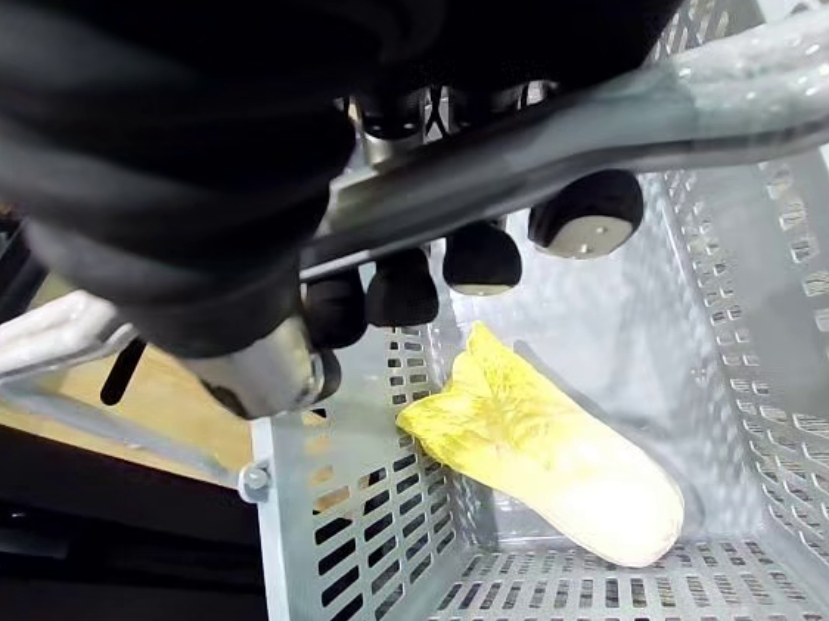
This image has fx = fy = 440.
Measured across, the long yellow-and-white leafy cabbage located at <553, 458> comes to 7.2 cm.
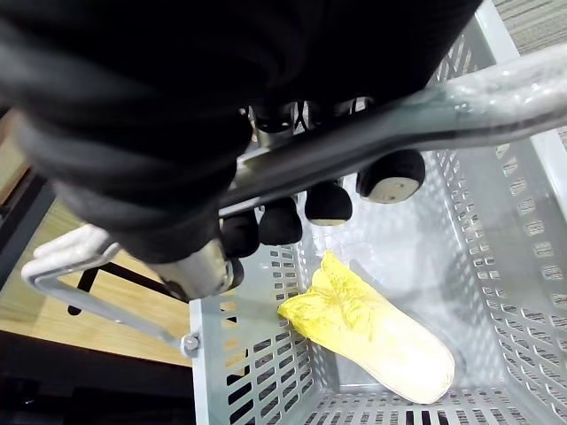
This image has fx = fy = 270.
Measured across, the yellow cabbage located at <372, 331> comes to 7.2 cm.
